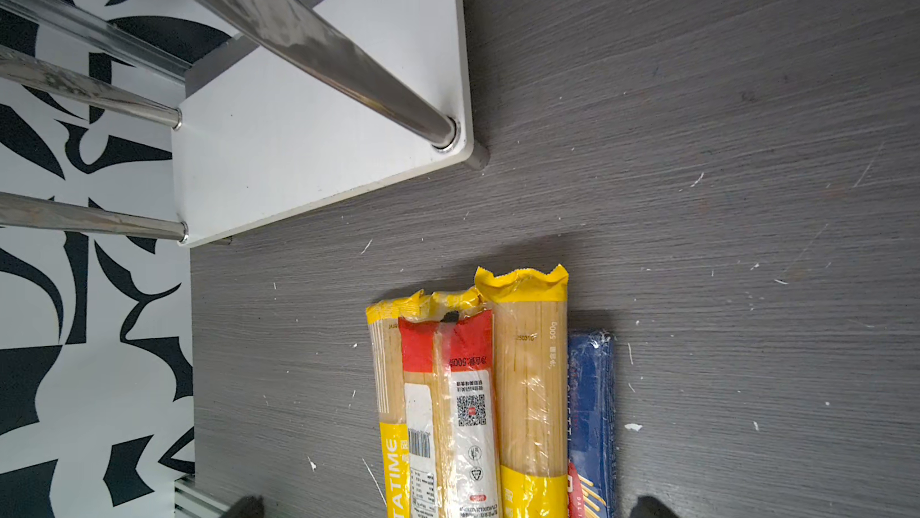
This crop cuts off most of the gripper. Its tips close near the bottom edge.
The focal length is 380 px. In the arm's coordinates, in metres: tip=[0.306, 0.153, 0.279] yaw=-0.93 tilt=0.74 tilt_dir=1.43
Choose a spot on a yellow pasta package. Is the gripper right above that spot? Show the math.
Yellow pasta package: at (527, 294)
Going straight down, the gripper lands at: (630, 371)
Error right in the image ≈ -0.069 m
Error up in the image ≈ 0.059 m
Image right, in the arm's axes = (cos(yaw), sin(yaw)) = (cos(-0.93), sin(-0.93)) = (0.598, -0.802)
Image up, in the arm's axes = (-sin(yaw), cos(yaw)) = (0.802, 0.598)
Move = error right × image right + error up × image up = -0.069 × (0.598, -0.802) + 0.059 × (0.802, 0.598) = (0.006, 0.091) m
Target = tip + move = (0.306, 0.153) + (0.006, 0.091) = (0.312, 0.244) m
Length of the move = √(0.006² + 0.091²) = 0.091 m
Lined up (within 0.02 m)? 0.091 ≥ 0.02, so no
